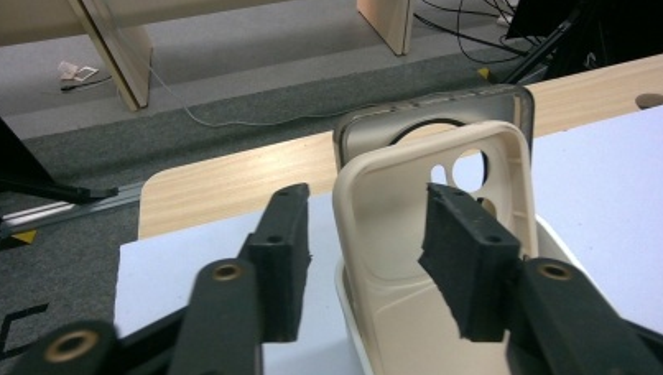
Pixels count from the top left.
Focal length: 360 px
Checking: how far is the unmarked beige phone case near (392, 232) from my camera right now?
136 mm
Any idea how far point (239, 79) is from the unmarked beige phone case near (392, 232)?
1672 mm
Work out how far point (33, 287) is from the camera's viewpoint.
1033 mm
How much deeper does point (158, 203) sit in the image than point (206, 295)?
266 mm
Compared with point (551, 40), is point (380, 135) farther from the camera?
nope
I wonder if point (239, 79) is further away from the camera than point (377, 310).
yep
